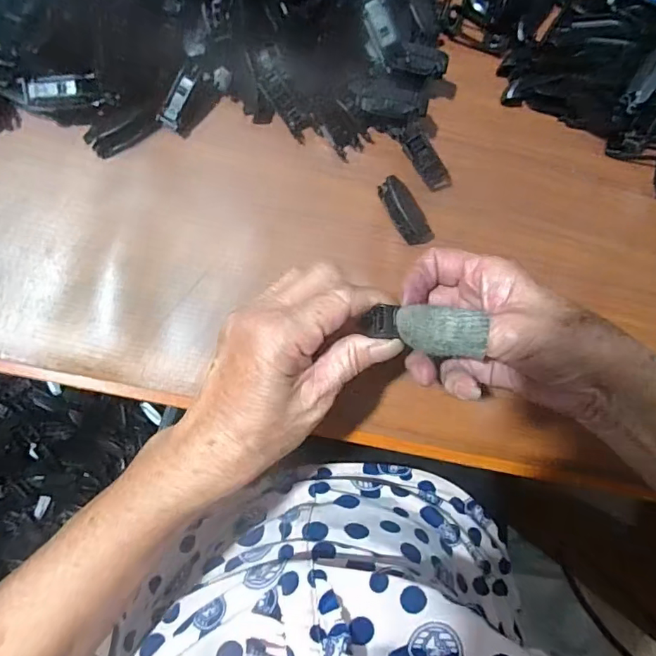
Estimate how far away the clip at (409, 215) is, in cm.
35.1
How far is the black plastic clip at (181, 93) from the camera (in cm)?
32.7
